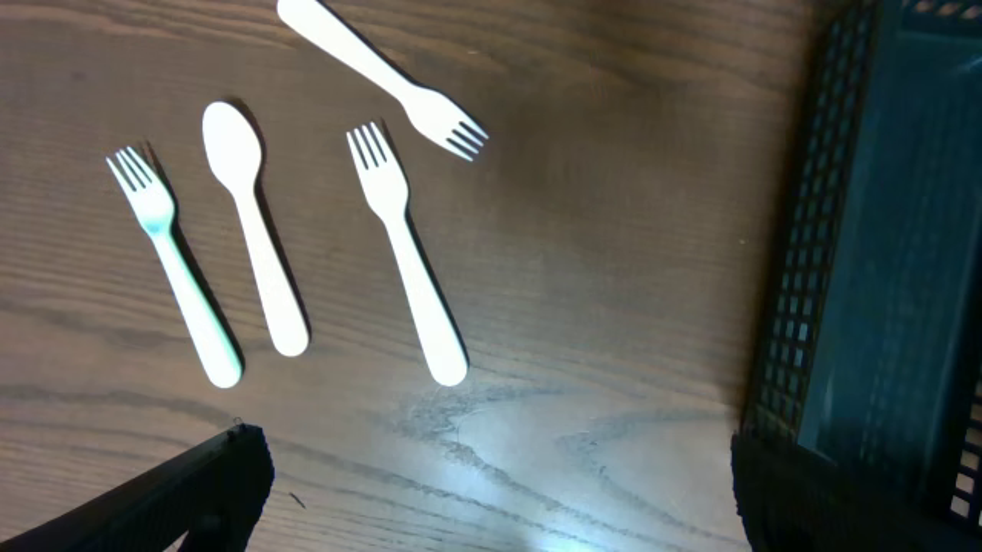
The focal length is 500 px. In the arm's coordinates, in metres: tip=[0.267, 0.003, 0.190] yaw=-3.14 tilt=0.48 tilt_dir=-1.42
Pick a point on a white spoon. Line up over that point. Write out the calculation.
White spoon: pixel (233, 151)
Where the gripper would land: (517, 340)
Offset right in the image ≈ -0.178 m
Offset up in the image ≈ 0.115 m
Image right, in the arm's axes = (cos(yaw), sin(yaw)) = (cos(-3.14), sin(-3.14)) = (-1.000, -0.002)
Image up, in the arm's axes = (-sin(yaw), cos(yaw)) = (0.002, -1.000)
Move = offset right × image right + offset up × image up = -0.178 × (-1.000, -0.002) + 0.115 × (0.002, -1.000) = (0.178, -0.115) m
Target = tip + move = (0.267, 0.003) + (0.178, -0.115) = (0.445, -0.112) m
Length of the move = √(0.178² + (-0.115)²) = 0.212 m
Lined up to begin with (within 0.02 m)? 0.212 ≥ 0.02, so no
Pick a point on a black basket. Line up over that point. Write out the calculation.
Black basket: pixel (867, 365)
Where the gripper would land: (517, 340)
Offset right in the image ≈ 0.196 m
Offset up in the image ≈ -0.010 m
Image right, in the arm's axes = (cos(yaw), sin(yaw)) = (cos(-3.14), sin(-3.14)) = (-1.000, -0.002)
Image up, in the arm's axes = (-sin(yaw), cos(yaw)) = (0.002, -1.000)
Move = offset right × image right + offset up × image up = 0.196 × (-1.000, -0.002) + (-0.010) × (0.002, -1.000) = (-0.196, 0.010) m
Target = tip + move = (0.267, 0.003) + (-0.196, 0.010) = (0.071, 0.013) m
Length of the move = √((-0.196)² + 0.010²) = 0.196 m
Lined up to begin with (within 0.02 m)? 0.196 ≥ 0.02, so no
